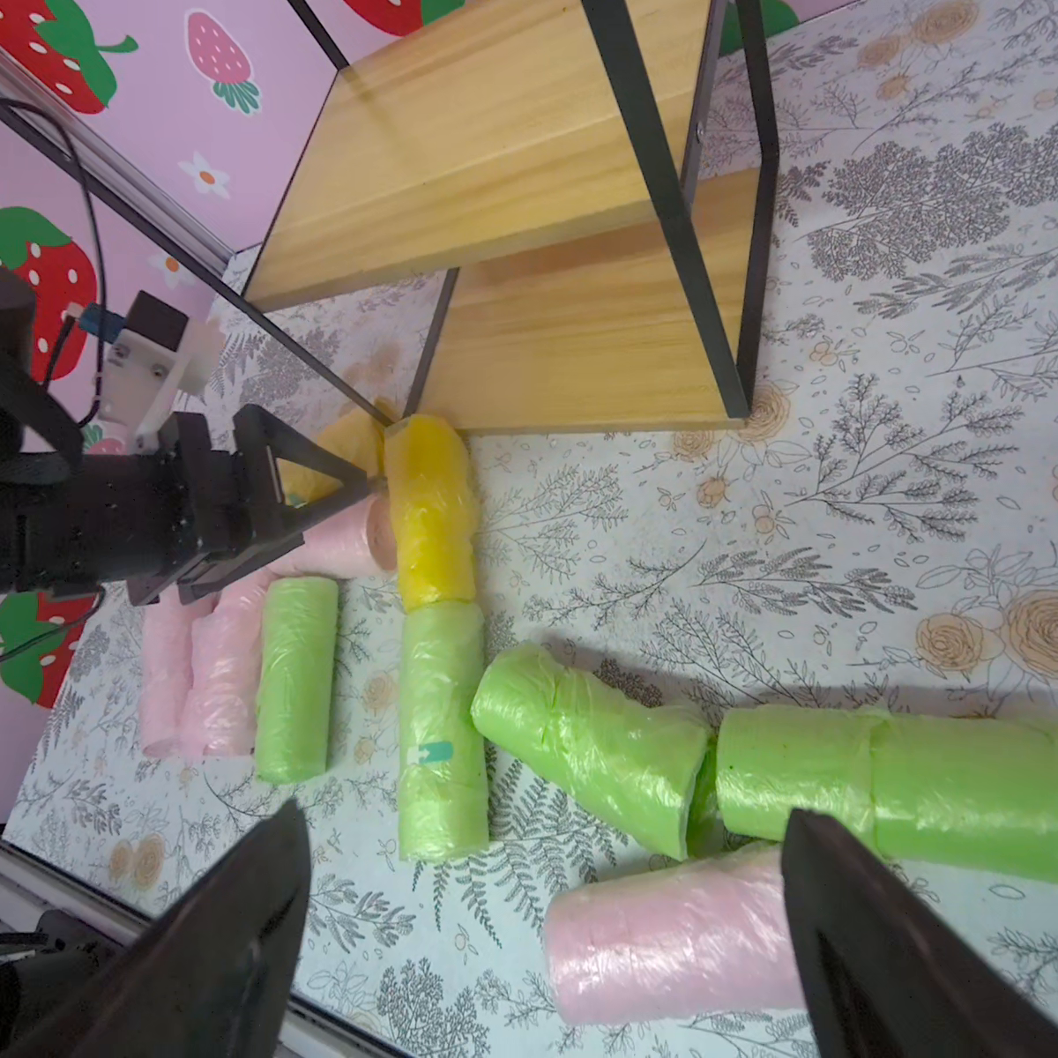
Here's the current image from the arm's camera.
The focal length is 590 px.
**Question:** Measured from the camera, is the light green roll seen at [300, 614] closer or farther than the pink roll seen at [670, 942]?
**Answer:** farther

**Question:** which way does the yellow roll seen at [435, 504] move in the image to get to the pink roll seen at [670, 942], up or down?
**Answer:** down

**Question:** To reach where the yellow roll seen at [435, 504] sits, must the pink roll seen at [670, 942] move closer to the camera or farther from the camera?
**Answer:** farther

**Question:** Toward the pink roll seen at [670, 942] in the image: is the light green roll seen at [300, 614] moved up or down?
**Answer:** down

